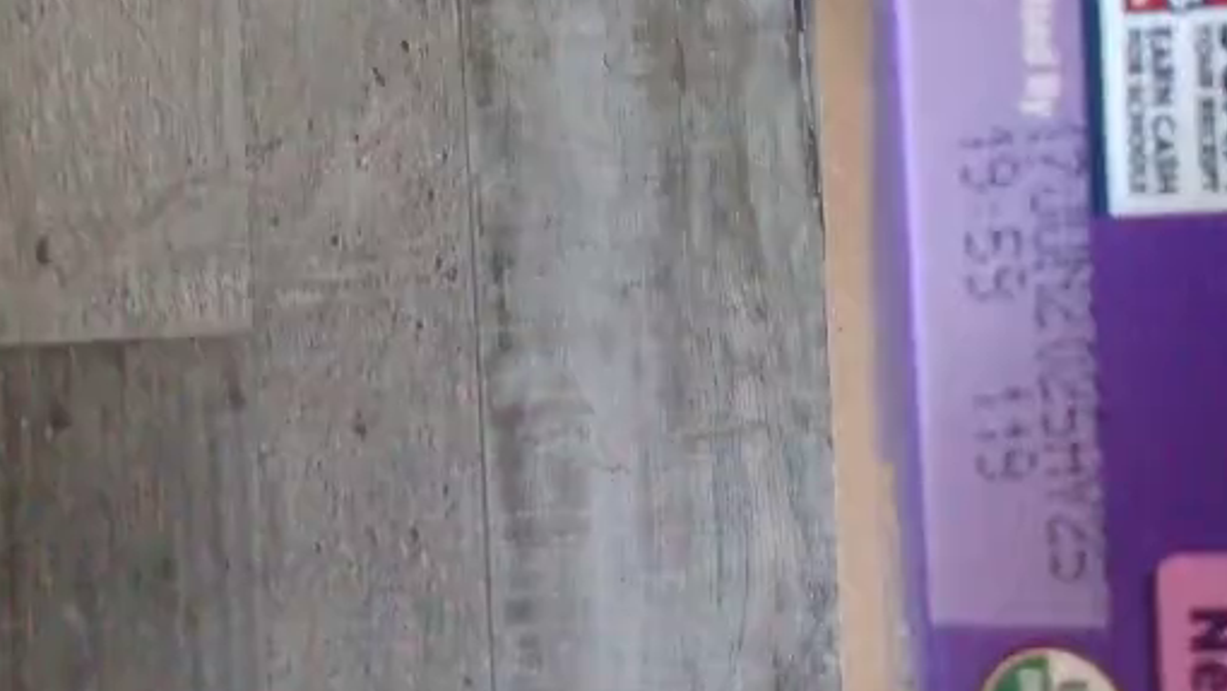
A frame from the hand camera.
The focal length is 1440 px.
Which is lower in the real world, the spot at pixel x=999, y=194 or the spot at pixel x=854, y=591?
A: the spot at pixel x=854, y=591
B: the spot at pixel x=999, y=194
A
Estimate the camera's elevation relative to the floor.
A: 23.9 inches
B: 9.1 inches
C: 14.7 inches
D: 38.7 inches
C
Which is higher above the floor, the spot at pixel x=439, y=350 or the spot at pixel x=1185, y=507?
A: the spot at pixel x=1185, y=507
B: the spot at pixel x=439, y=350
A
